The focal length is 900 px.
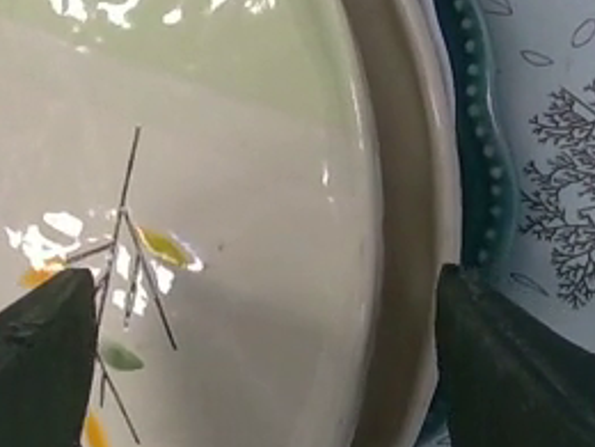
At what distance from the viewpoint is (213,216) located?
16.0 centimetres

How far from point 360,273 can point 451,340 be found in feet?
0.061

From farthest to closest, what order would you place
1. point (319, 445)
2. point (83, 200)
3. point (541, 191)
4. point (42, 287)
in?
point (541, 191) > point (83, 200) > point (319, 445) > point (42, 287)

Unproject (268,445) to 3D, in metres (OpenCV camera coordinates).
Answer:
(-0.005, 0.038, 0.158)

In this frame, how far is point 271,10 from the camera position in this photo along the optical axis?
0.481ft

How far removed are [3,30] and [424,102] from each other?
0.092m

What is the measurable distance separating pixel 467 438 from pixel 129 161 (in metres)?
0.082

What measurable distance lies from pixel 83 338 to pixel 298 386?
3.8 cm

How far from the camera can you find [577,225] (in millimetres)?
209

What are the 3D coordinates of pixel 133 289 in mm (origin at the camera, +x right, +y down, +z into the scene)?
(-31, 13, 172)

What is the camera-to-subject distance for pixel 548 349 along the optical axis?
4.18 inches

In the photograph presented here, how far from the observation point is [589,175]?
20.6 centimetres

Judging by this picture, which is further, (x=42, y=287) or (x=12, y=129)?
(x=12, y=129)

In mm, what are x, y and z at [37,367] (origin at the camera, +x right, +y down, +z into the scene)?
(-31, 17, 109)

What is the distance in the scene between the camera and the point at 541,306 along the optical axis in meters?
0.216

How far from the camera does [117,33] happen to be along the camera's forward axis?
0.167m

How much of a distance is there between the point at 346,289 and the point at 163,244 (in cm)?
4.0

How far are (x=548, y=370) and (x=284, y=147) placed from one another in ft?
0.211

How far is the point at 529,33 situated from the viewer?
0.209 metres

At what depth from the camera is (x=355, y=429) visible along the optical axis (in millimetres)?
157

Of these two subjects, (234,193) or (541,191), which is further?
(541,191)

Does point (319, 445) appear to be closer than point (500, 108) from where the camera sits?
Yes

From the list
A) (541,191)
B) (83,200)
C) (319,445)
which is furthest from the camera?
(541,191)
